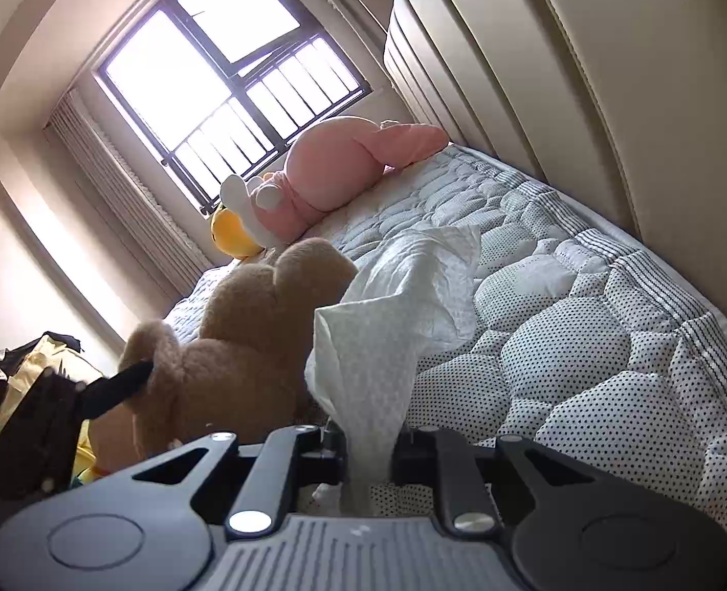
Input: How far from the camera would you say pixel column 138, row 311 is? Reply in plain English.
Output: 87 in.
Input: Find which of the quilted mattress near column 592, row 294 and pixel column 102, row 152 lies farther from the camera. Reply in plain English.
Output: Looks like pixel column 102, row 152.
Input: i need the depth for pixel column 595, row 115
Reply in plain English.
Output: About 8 in from the camera.
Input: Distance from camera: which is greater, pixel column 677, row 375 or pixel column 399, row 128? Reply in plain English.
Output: pixel column 399, row 128
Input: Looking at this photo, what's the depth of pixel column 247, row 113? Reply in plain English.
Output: Close to 86 in.
